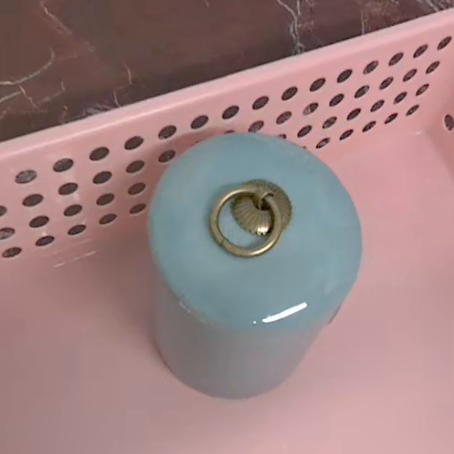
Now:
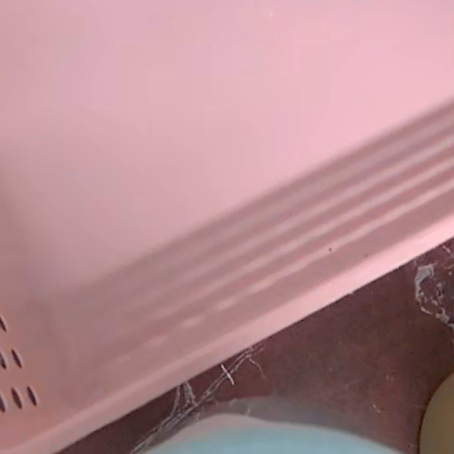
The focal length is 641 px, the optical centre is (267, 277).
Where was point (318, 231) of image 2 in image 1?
out of view
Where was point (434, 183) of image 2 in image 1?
out of view
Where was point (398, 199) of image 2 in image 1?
out of view
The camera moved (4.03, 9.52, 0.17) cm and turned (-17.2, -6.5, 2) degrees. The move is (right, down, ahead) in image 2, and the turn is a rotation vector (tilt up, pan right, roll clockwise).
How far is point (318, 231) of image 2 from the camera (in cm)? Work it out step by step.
In image 1: out of view, so can't triangulate
Depth: about 28.4 cm
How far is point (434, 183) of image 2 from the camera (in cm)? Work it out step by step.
In image 1: out of view, so can't triangulate
Depth: about 29.0 cm
